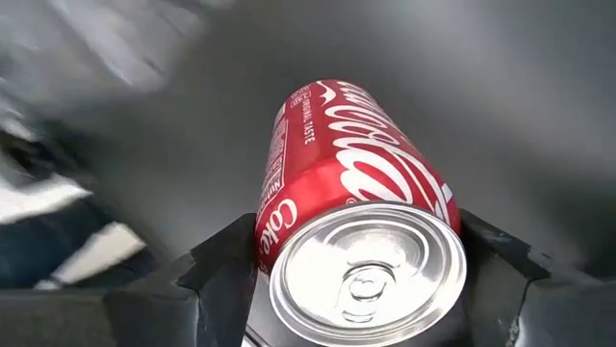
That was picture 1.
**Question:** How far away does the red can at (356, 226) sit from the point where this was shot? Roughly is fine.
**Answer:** 80 millimetres

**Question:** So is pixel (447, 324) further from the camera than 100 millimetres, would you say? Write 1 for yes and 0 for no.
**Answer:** 1

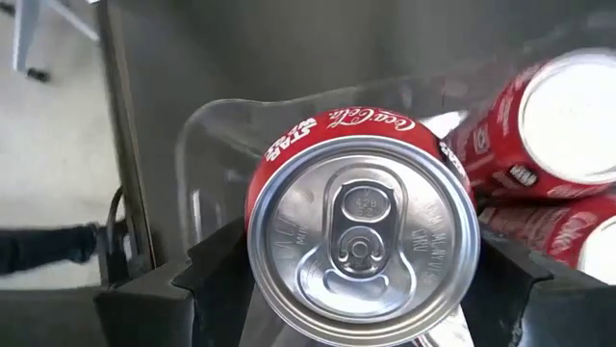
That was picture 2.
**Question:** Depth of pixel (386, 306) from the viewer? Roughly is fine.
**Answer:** 82 millimetres

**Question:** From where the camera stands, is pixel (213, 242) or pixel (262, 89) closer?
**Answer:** Pixel (213, 242)

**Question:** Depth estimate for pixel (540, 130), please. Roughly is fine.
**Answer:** 140 millimetres

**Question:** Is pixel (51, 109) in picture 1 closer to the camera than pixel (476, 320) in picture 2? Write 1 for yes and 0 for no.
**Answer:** 0

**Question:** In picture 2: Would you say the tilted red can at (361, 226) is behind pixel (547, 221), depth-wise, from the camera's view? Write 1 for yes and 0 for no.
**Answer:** 0

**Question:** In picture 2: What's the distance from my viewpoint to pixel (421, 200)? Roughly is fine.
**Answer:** 77 millimetres

